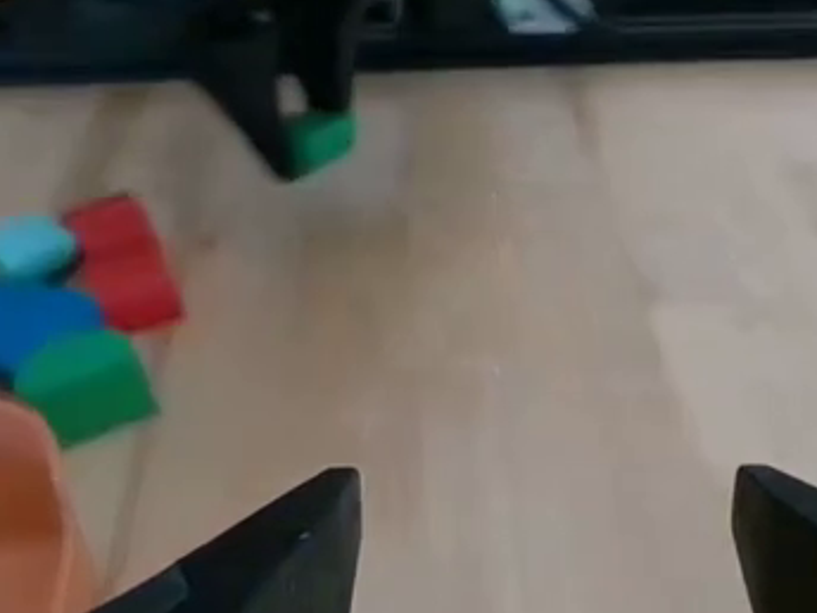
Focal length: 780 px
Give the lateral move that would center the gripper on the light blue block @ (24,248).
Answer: Best guess: 19.0 cm left.
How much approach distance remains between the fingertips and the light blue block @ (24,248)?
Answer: About 20.3 cm along the axis.
